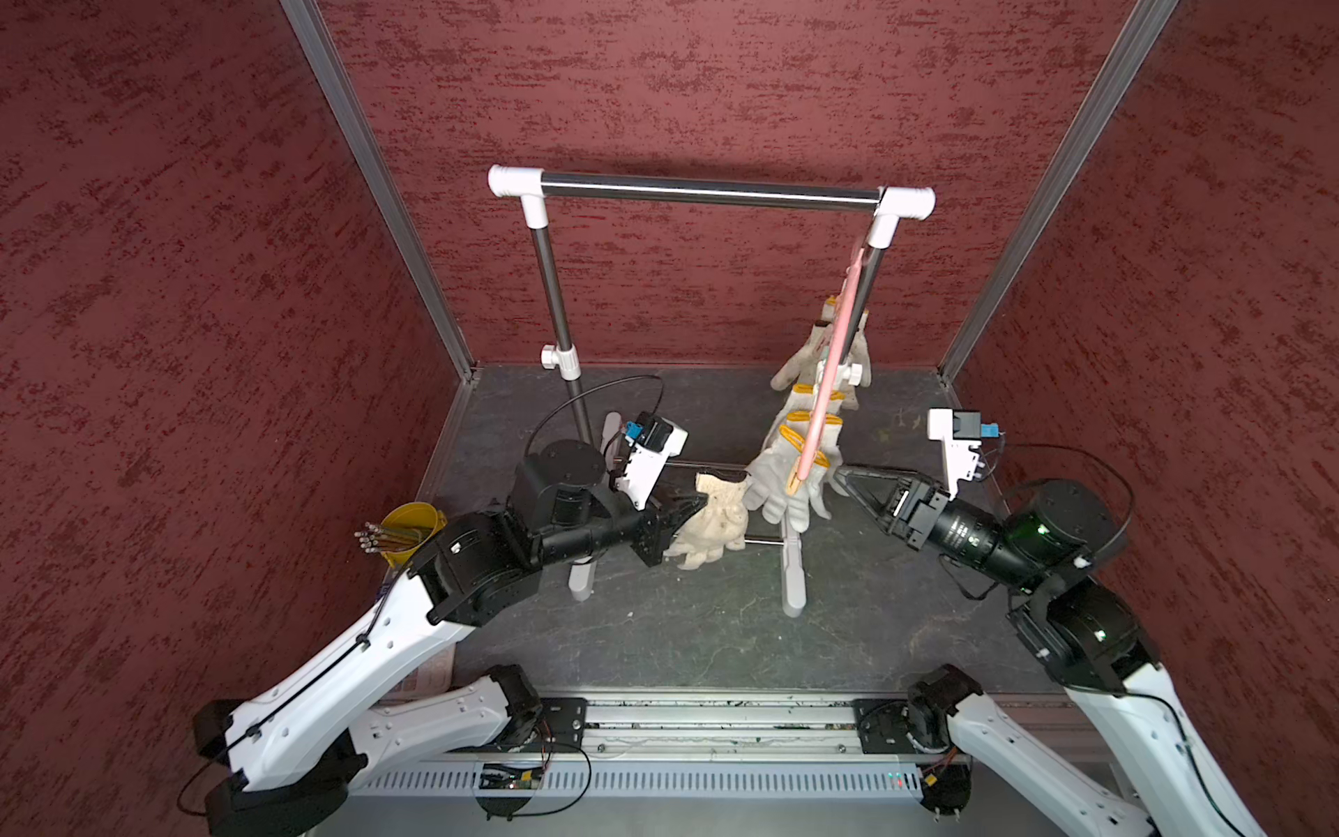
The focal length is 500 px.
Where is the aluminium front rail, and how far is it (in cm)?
(694, 727), 76.6 cm
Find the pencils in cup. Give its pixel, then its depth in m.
(373, 538), 0.754 m
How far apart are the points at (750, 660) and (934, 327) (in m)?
0.840
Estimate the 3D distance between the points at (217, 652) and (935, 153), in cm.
126.3
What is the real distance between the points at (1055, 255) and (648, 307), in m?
0.786
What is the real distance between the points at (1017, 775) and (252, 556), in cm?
96.0
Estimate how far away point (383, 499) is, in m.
0.943
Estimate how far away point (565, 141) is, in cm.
85.2
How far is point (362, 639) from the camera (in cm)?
39.9
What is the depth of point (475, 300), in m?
1.118
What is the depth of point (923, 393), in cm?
119.3
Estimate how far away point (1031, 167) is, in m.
0.895
